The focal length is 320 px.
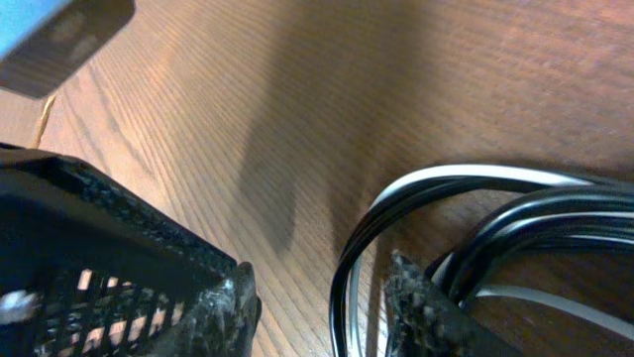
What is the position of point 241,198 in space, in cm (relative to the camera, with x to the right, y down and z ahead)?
(-4.0, 1.2, 17.6)

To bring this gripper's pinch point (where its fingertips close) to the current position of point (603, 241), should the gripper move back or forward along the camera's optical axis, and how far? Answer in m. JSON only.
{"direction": "back", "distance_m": 0.018}

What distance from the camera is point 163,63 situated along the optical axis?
0.27 meters

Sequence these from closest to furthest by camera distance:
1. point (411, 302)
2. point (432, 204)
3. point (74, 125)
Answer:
point (411, 302)
point (432, 204)
point (74, 125)

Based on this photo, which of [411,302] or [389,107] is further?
[389,107]

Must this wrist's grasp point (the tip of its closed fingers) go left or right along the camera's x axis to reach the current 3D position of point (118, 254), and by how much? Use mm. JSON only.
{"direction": "left", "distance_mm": 47}

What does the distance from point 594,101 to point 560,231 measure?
0.126 feet

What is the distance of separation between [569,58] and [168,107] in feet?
0.80

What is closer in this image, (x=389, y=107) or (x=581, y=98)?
(x=581, y=98)

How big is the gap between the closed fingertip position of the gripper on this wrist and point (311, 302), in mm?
45

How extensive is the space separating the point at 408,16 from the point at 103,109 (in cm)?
34.6

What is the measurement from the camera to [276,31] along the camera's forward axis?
0.18 meters

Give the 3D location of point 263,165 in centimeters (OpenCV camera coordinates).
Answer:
(-2.7, -0.6, 16.9)

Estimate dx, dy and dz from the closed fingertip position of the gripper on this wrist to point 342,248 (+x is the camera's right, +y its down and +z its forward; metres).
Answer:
(0.012, -0.006, 0.036)

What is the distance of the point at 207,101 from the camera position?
0.21 meters

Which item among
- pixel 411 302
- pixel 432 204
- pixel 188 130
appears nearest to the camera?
pixel 411 302

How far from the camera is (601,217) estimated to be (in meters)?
0.07

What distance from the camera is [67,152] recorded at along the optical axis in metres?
0.41

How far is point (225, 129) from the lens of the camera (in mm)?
196

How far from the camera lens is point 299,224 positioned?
14.7cm

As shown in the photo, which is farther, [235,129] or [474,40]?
[235,129]

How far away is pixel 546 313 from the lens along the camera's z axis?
86mm

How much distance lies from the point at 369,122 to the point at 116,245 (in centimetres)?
9.8

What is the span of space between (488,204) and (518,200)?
12 mm

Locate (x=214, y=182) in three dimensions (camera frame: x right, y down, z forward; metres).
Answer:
(-0.060, 0.003, 0.194)

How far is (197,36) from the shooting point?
0.24m

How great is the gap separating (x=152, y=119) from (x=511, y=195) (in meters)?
0.26
